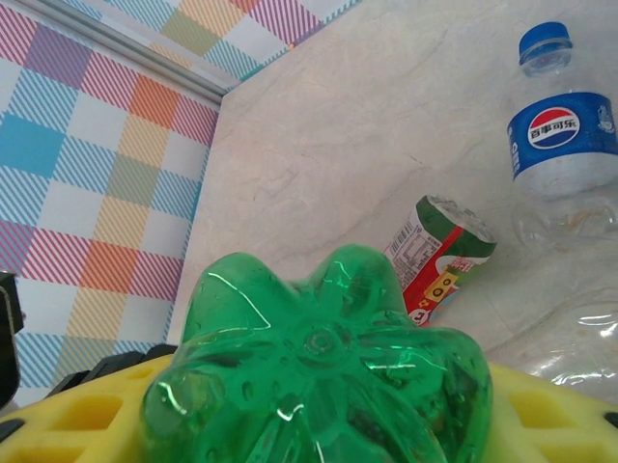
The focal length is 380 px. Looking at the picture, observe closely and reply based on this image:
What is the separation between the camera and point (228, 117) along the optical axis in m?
0.766

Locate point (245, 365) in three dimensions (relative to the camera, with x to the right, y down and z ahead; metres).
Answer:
(-0.010, 0.023, 0.066)

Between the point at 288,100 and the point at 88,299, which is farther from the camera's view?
the point at 88,299

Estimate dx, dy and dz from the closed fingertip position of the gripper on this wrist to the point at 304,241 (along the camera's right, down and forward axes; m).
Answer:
(-0.001, -0.024, 0.378)

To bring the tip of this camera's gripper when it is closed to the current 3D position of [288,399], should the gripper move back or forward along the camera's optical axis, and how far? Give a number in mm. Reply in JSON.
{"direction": "back", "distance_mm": 30}

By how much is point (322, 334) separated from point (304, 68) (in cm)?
57.9

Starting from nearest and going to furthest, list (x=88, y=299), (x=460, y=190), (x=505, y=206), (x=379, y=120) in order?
(x=505, y=206) → (x=460, y=190) → (x=379, y=120) → (x=88, y=299)

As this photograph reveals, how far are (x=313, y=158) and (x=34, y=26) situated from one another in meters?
0.566

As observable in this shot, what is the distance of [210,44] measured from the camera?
2.323 feet

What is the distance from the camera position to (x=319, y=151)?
1.631 feet

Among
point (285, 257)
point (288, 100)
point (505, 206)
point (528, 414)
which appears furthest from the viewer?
point (288, 100)

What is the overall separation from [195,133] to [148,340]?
0.448m

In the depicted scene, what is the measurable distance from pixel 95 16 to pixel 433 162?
0.683 m

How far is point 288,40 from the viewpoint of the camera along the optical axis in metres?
0.658

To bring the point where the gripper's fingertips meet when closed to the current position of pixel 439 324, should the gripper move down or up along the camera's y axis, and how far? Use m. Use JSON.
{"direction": "down", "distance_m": 0.040}

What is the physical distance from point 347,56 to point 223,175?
1.045 feet

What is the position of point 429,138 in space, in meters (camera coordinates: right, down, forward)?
(0.120, -0.091, 0.365)

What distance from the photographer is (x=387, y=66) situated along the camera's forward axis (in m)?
0.437

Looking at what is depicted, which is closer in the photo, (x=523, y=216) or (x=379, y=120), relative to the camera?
(x=523, y=216)

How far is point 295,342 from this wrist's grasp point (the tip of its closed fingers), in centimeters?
2.8

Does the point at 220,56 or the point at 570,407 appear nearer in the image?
the point at 570,407

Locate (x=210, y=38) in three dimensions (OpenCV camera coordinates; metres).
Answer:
(-0.171, -0.357, 0.689)

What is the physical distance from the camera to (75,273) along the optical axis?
673 mm

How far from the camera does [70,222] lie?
67.2 centimetres

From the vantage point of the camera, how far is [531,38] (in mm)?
264

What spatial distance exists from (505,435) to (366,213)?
13.64 inches

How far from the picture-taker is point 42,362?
63.4cm
